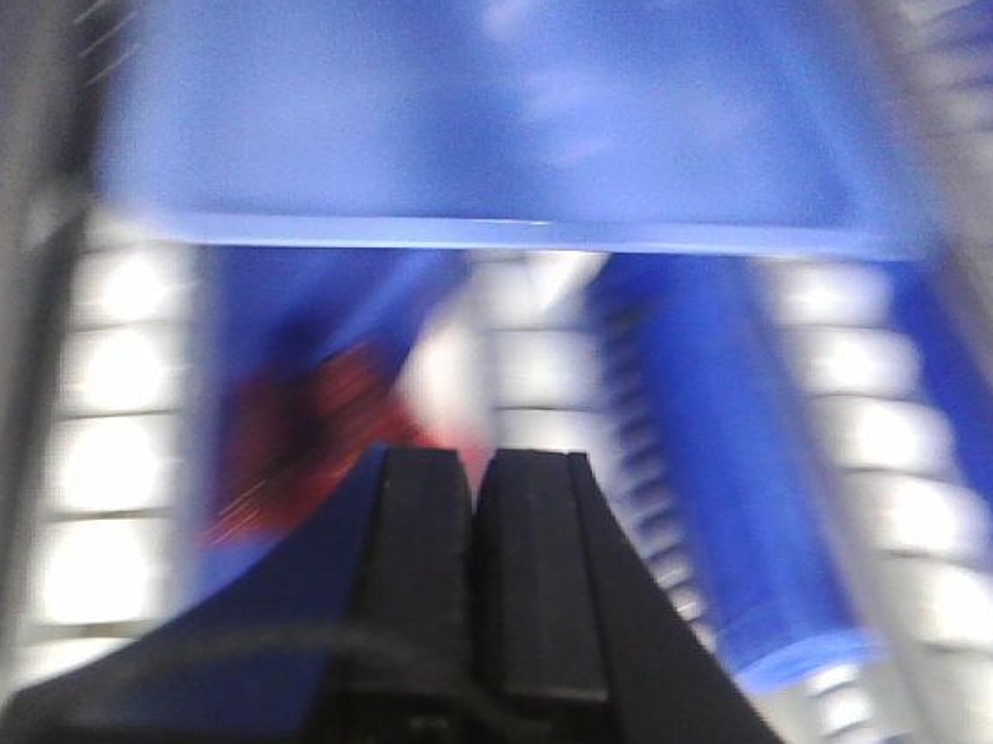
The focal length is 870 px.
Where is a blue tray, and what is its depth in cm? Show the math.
Position in the image: (672, 96)
Edge pixels: (118, 85), (874, 96)
Span in pixels = sqrt((874 - 118)^2 + (96 - 85)^2) = 756 px
Real span ≈ 36.8 cm
Depth = focal length * real span / span in pixels = 870 * 36.8 / 756 = 42.3 cm
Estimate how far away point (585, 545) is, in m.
0.094
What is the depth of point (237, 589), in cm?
8.1
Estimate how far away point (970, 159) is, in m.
0.461
